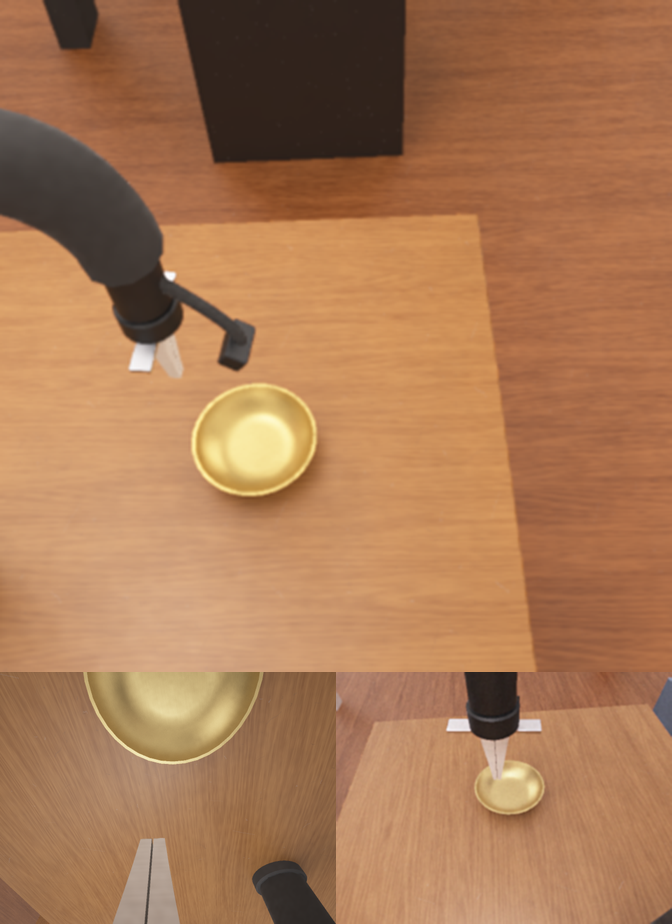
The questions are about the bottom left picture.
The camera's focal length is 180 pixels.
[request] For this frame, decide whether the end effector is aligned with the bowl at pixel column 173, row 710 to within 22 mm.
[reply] No
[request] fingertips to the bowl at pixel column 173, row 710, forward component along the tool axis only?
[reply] Around 14 cm
